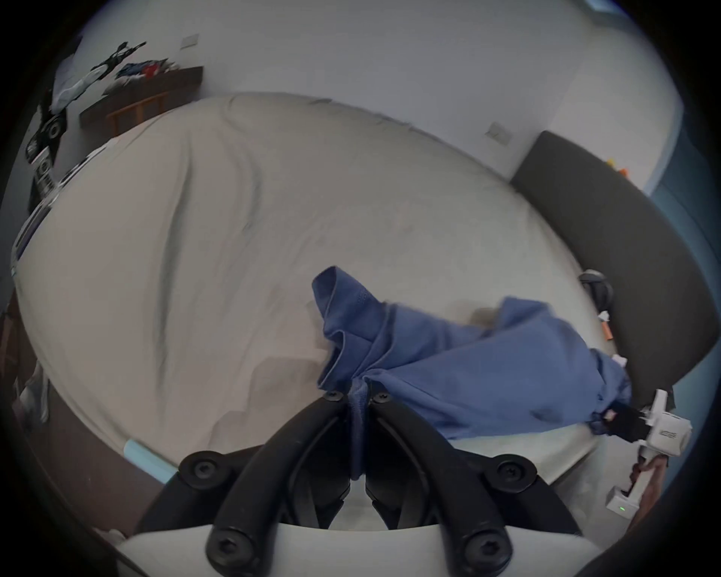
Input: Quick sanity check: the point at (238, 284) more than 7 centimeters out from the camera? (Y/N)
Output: Y
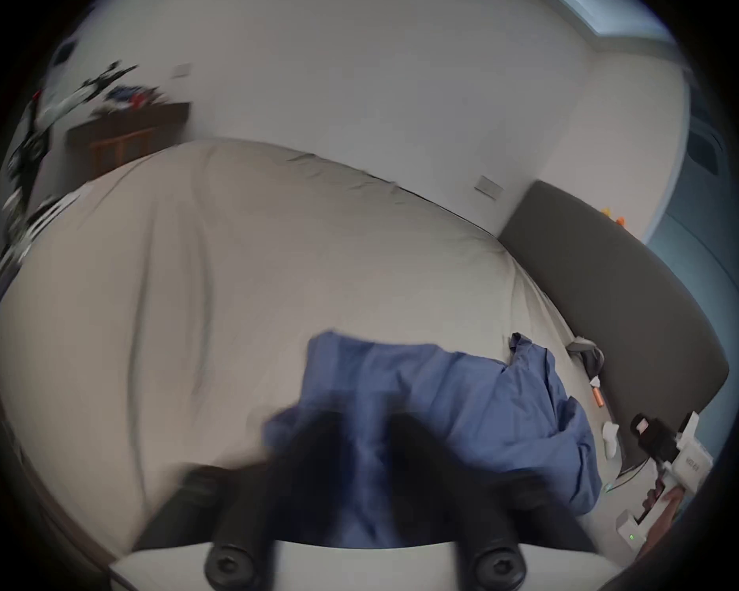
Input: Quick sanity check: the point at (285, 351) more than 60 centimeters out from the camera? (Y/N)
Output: N
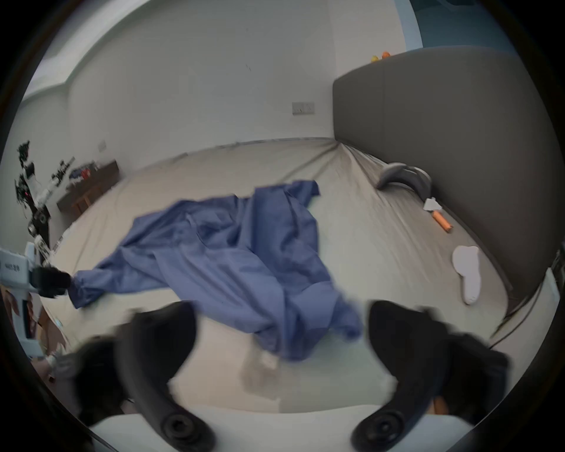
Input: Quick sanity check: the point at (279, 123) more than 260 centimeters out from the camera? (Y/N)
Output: N
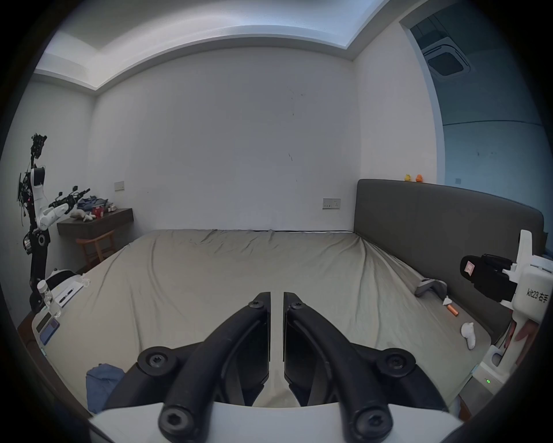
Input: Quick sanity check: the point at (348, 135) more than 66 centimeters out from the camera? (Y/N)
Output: Y
